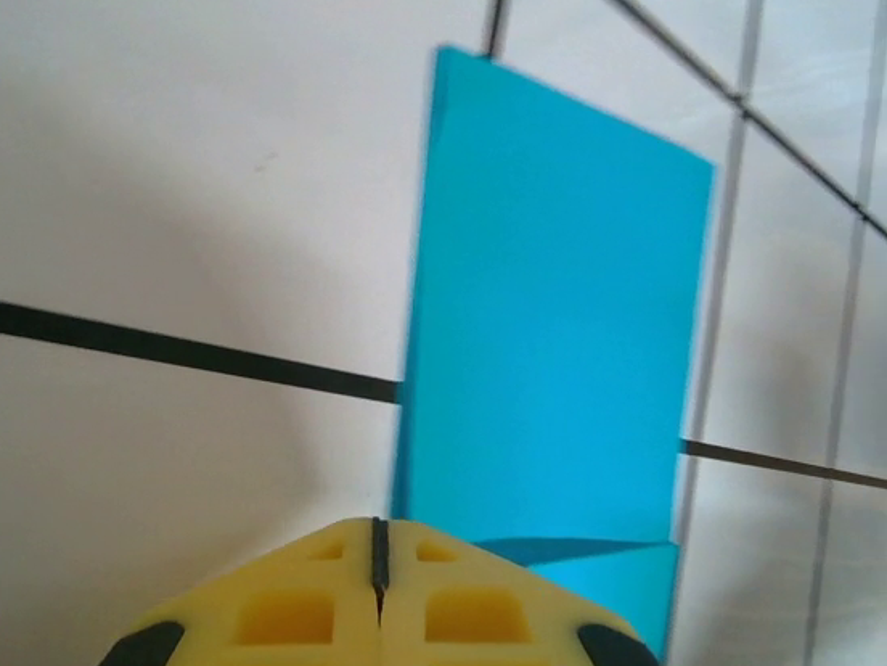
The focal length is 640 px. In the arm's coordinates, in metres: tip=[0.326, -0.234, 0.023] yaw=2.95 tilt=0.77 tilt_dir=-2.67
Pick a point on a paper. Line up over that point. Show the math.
Paper: at (551, 349)
Where the gripper would land: (325, 525)
Error right in the image ≈ 0.057 m
Error up in the image ≈ 0.027 m
Image right, in the arm's axes = (cos(yaw), sin(yaw)) = (cos(2.95), sin(2.95)) = (-0.982, 0.190)
Image up, in the arm's axes = (-sin(yaw), cos(yaw)) = (-0.190, -0.982)
Move = error right × image right + error up × image up = 0.057 × (-0.982, 0.190) + 0.027 × (-0.190, -0.982) = (-0.061, -0.016) m
Target = tip + move = (0.326, -0.234) + (-0.061, -0.016) = (0.265, -0.250) m
Distance to move = √((-0.061)² + (-0.016)²) = 0.063 m
Lined up already (within 0.02 m)? 0.063 ≥ 0.02, so no
